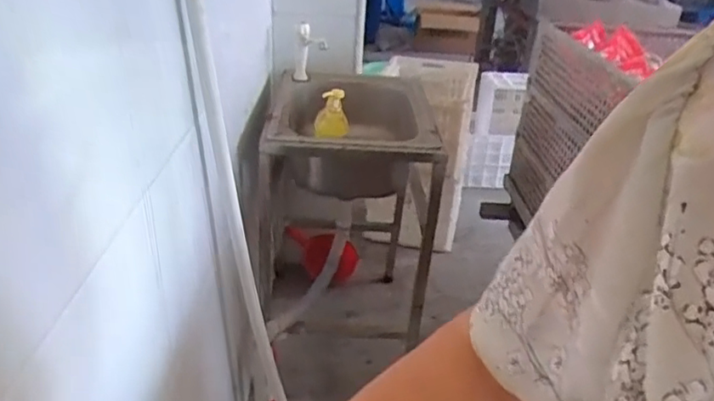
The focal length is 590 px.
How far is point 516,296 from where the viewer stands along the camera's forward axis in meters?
0.329

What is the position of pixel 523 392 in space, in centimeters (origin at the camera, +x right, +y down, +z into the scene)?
(9.7, 11.2, 34.5)

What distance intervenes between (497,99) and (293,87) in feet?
3.822

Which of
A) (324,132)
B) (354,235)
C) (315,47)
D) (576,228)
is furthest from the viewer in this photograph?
(354,235)

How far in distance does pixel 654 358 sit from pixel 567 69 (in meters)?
1.333

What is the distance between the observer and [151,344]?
130.3 centimetres

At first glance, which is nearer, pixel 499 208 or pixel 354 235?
pixel 499 208

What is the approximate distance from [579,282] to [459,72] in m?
2.037

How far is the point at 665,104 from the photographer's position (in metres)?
0.222

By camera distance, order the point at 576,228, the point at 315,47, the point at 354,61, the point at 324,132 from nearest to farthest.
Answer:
the point at 576,228, the point at 324,132, the point at 315,47, the point at 354,61

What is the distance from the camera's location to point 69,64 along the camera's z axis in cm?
121.8

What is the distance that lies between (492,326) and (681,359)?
0.153m

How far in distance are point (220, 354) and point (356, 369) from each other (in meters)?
0.330

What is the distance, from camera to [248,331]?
143.9cm

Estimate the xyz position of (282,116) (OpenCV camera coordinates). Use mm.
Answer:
(-167, -188, 1332)

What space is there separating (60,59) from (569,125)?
1.156 meters

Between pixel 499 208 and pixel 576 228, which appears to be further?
pixel 499 208

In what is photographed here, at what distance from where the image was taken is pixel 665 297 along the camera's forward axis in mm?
211

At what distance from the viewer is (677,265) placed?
0.210m

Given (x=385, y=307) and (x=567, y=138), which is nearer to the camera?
(x=567, y=138)

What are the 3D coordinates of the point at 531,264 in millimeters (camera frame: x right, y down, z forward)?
(91, 34, 310)

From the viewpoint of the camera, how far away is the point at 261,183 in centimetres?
155.4

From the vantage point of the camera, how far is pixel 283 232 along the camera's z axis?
6.089 feet
